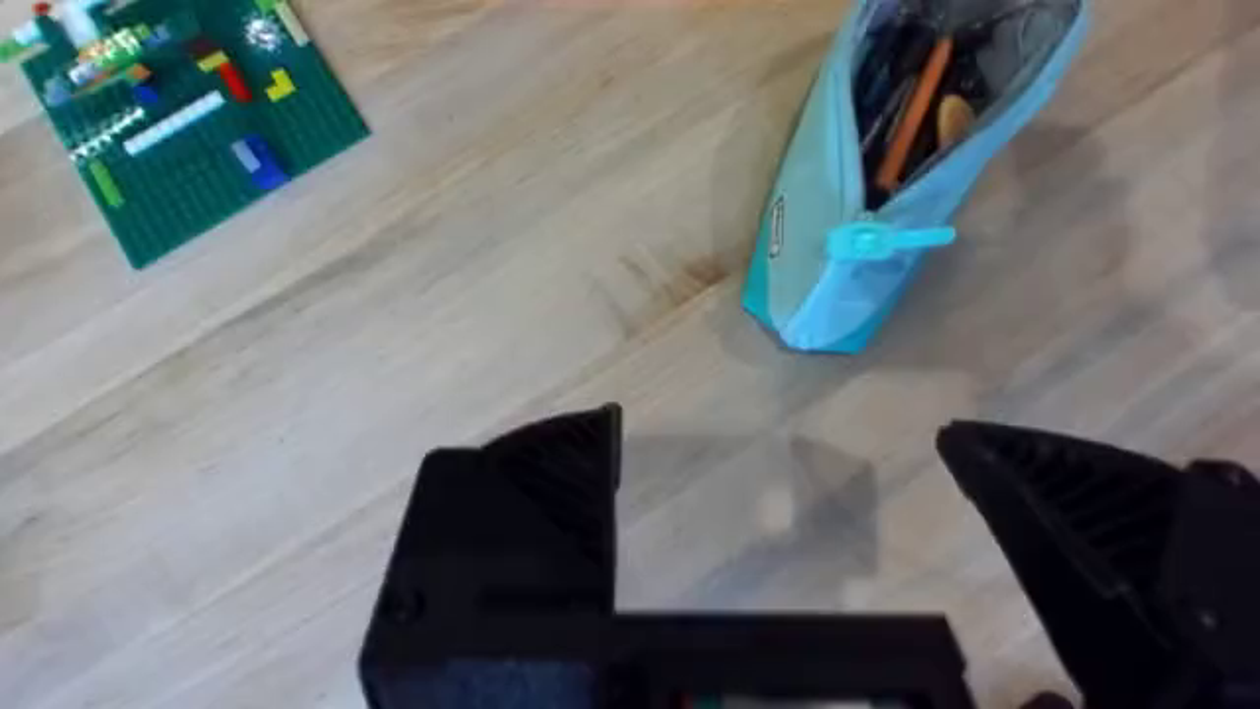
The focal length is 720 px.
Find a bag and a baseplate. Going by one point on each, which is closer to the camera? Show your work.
Bag: pixel (837, 257), depth ≈ 33.6 cm
Baseplate: pixel (186, 186), depth ≈ 43.8 cm
Depths: 33.6 < 43.8
Closer: bag
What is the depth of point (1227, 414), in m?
0.415
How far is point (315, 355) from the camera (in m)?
0.423
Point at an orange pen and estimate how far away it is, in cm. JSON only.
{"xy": [942, 52], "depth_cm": 41.9}
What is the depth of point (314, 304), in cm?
42.8
